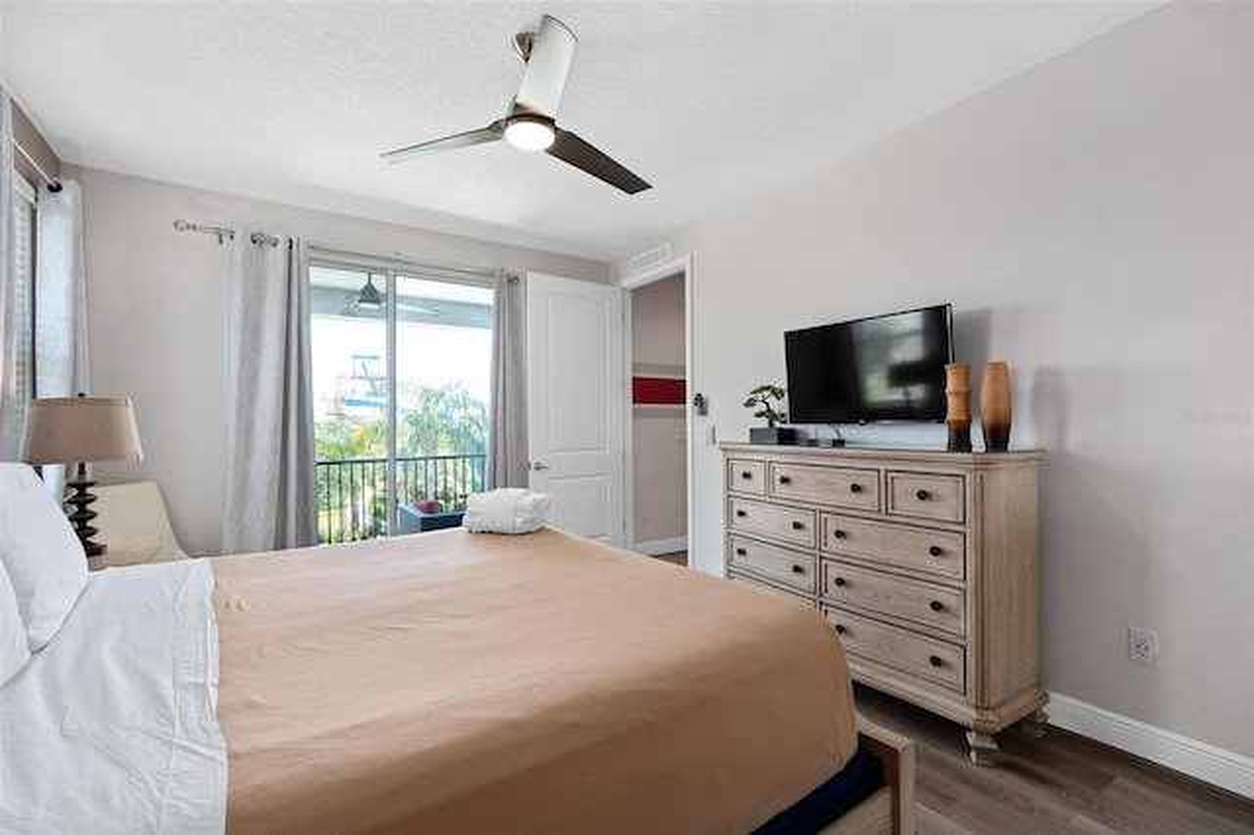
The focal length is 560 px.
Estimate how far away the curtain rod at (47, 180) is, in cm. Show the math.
Edges: (12, 141), (62, 189)
True span ≈ 32.0 cm
Apparent span = √((62 − 12)² + (189 − 141)²) = 69 px
Distance from the camera = focal length × true span / apparent span = 560 × 32.0 / 69 = 259.7 cm
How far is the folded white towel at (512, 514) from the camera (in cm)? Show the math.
Edges: (464, 511), (549, 511)
True span ≈ 36.8 cm
Apparent span = 549 − 464 = 85 px
Distance from the camera = focal length × true span / apparent span = 560 × 36.8 / 85 = 242.4 cm
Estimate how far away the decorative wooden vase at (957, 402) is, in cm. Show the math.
Edges: (958, 363), (959, 452)
True span ≈ 35.0 cm
Apparent span = √((959 − 958)² + (452 − 363)²) = 89 px
Distance from the camera = focal length × true span / apparent span = 560 × 35.0 / 89 = 220.2 cm
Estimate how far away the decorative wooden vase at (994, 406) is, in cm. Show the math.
Edges: (996, 361), (996, 452)
True span ≈ 34.8 cm
Apparent span = 452 − 361 = 91 px
Distance from the camera = focal length × true span / apparent span = 560 × 34.8 / 91 = 214.2 cm
